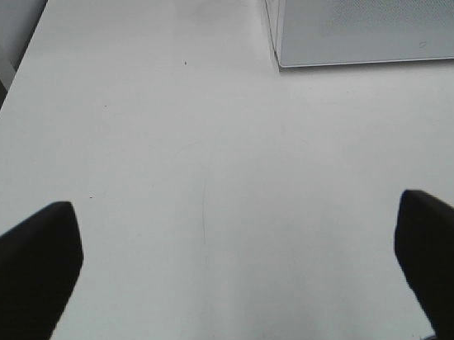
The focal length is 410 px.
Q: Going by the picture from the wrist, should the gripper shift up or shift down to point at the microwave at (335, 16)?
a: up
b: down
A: a: up
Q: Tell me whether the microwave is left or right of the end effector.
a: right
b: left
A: a: right
